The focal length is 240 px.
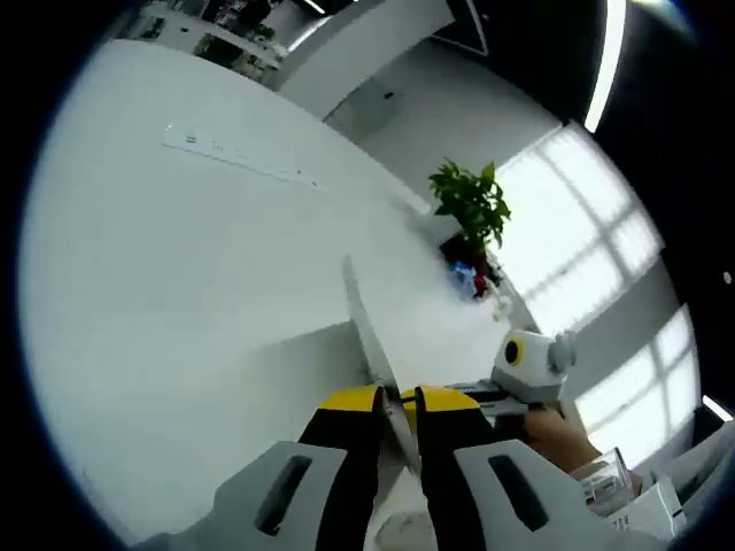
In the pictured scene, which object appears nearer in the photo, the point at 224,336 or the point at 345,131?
the point at 224,336

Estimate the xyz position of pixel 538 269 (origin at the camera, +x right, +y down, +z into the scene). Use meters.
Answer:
(1.371, -0.128, 1.990)

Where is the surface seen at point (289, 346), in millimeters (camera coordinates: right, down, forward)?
(-78, 48, 170)

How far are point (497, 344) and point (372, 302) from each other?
0.66 metres

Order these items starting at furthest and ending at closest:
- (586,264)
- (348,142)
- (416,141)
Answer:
1. (416,141)
2. (586,264)
3. (348,142)

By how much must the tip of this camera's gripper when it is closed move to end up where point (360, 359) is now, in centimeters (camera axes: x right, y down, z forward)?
(-2.8, 2.3, 9.9)

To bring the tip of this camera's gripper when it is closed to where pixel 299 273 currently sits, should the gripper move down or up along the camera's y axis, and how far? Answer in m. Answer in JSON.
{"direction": "up", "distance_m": 0.059}

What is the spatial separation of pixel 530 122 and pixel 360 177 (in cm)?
235.3

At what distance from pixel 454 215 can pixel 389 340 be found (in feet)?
2.10

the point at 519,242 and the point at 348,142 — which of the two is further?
the point at 519,242

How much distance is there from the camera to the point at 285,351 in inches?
6.45

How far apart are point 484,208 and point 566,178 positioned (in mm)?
1859

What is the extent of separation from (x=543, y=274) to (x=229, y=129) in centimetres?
240.1

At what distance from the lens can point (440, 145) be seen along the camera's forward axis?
2.19 m

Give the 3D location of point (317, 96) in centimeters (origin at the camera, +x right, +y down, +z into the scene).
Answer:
(-75.4, -188.8, 185.5)

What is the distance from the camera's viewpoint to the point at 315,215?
1.053ft

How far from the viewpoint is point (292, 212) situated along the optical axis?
0.28 metres

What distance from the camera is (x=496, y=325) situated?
997 mm

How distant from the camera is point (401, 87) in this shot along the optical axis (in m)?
2.22

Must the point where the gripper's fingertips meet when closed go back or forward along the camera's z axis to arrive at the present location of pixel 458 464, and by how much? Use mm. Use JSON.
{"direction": "back", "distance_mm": 72}

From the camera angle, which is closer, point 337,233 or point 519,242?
point 337,233

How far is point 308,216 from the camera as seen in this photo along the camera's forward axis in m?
0.30

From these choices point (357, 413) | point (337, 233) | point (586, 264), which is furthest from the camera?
point (586, 264)

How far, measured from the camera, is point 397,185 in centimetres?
117.1

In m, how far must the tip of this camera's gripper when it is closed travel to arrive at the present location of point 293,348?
0.09

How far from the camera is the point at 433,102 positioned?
6.998 ft

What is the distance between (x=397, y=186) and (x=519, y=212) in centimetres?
147.9
